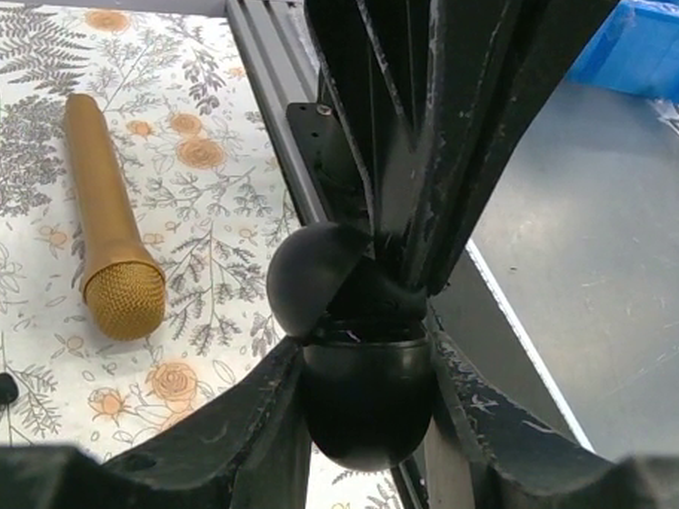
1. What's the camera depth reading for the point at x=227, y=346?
42.0 cm
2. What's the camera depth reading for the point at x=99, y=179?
45.4 cm
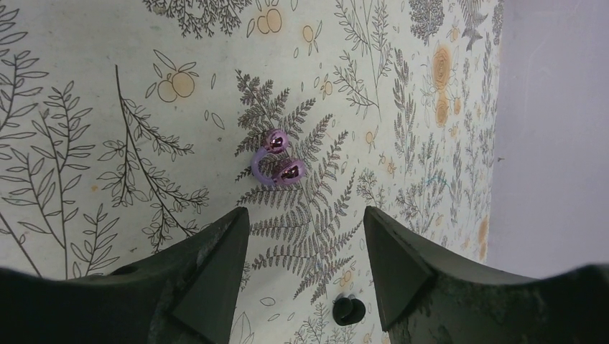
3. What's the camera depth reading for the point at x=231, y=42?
14.3 cm
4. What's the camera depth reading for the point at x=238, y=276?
12.7 cm
